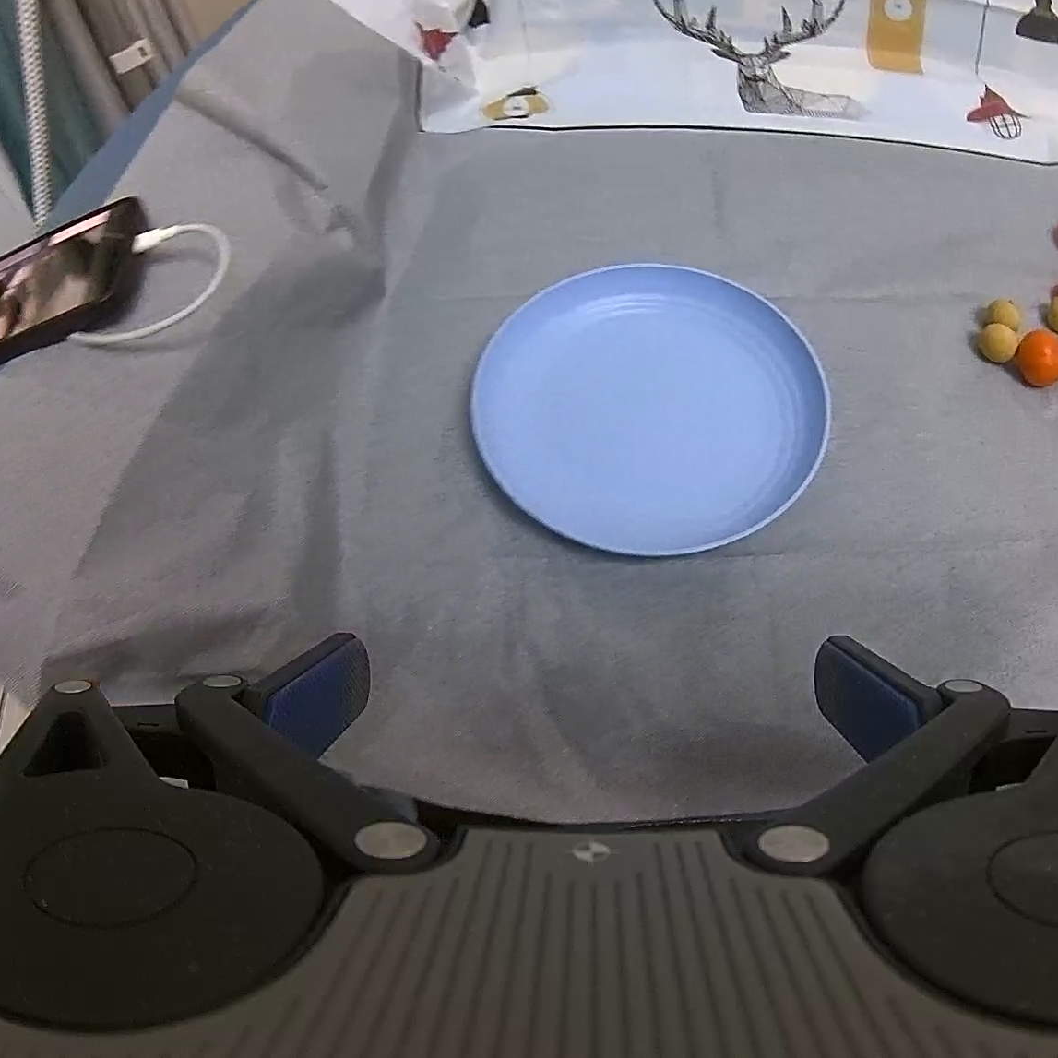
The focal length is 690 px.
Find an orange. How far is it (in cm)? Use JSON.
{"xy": [1039, 356], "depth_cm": 37.5}
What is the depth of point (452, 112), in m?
0.553
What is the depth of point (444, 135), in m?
0.538
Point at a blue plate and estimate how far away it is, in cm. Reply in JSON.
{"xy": [649, 406], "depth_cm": 38.7}
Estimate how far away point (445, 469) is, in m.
0.377
